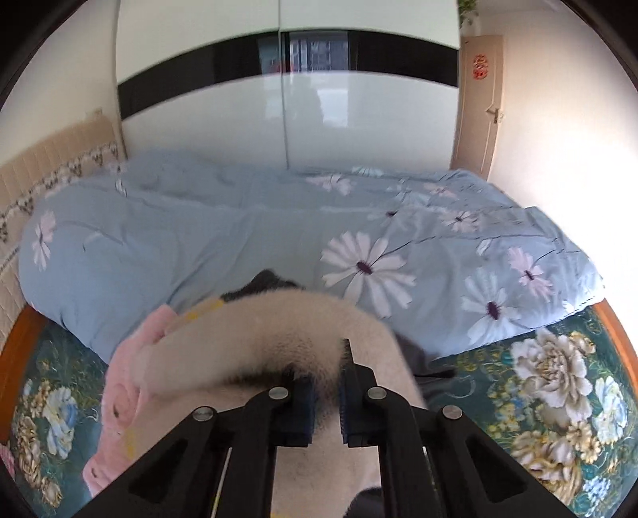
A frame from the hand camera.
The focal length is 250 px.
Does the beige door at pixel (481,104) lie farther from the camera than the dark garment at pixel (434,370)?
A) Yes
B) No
A
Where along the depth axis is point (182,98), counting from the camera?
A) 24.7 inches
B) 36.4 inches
B
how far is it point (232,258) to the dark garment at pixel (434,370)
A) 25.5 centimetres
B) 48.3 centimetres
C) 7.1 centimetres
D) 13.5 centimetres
B
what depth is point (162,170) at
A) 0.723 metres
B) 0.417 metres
A
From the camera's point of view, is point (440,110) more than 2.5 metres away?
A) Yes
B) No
B
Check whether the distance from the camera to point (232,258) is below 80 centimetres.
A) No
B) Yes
B
